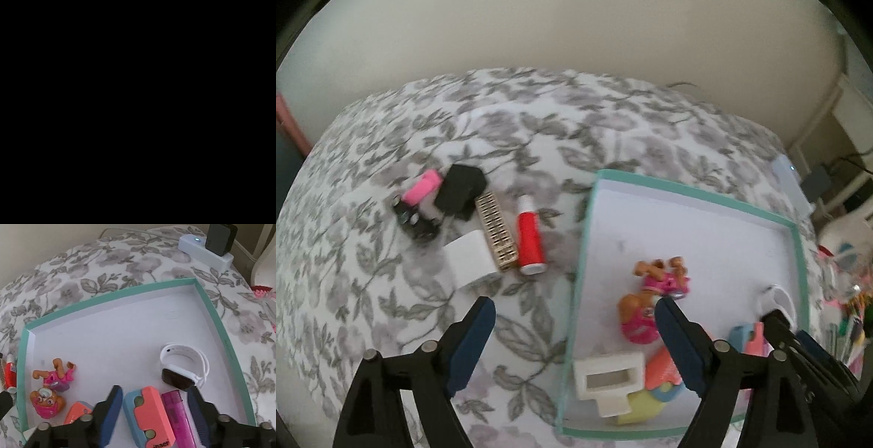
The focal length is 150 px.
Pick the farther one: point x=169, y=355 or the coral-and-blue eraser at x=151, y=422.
point x=169, y=355
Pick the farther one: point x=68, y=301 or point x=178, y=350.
point x=68, y=301
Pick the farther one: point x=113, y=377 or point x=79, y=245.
point x=79, y=245
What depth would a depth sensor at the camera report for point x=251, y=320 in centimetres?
19.2 centimeters
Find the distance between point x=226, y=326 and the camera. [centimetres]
19.4 centimeters
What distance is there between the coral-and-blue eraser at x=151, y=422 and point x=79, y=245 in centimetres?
45.4 centimeters
